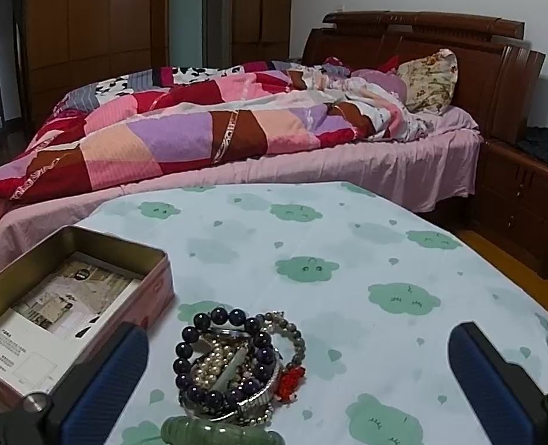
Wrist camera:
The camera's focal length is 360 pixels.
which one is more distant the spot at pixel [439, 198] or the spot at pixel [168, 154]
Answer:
the spot at pixel [439, 198]
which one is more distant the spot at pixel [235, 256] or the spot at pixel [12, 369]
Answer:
the spot at pixel [235, 256]
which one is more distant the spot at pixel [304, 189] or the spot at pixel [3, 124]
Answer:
the spot at pixel [3, 124]
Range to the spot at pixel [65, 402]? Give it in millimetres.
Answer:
approximately 67 mm
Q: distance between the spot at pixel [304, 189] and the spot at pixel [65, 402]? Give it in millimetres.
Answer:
approximately 497 mm
